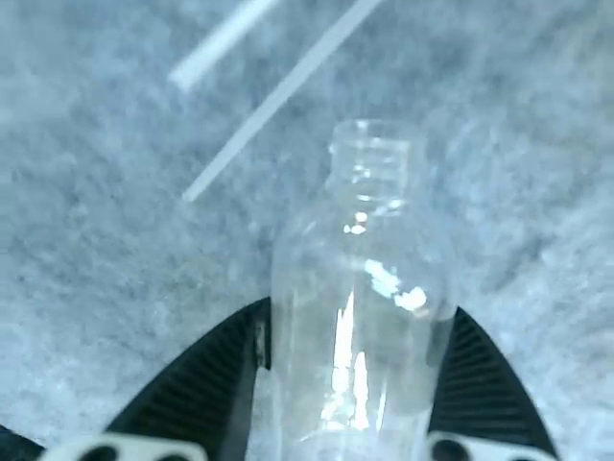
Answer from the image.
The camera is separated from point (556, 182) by 4 in.
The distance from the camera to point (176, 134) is 4 in.
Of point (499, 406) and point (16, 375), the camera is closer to point (499, 406).
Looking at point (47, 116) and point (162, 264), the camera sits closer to point (47, 116).
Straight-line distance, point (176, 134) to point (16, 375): 5 in.
